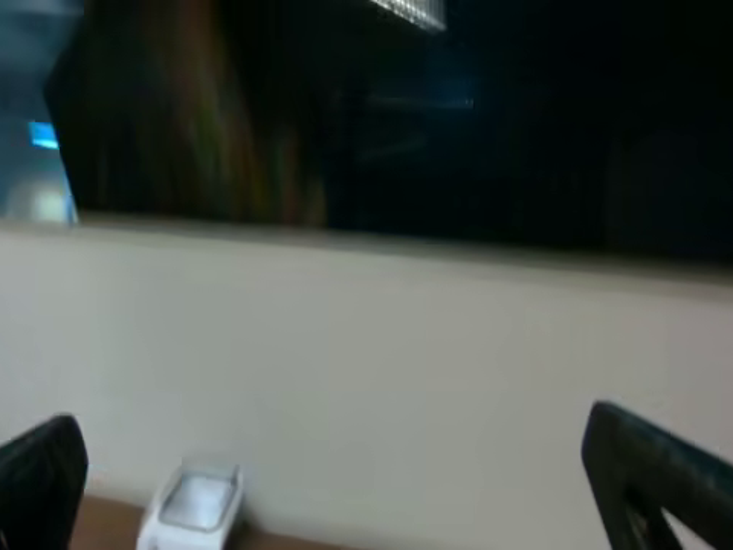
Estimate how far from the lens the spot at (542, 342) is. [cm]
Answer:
60.7 centimetres.
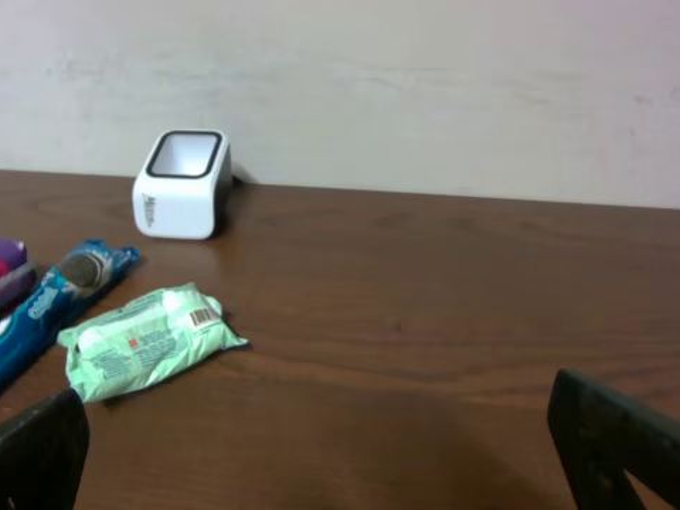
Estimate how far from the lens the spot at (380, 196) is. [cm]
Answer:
59.7 centimetres.
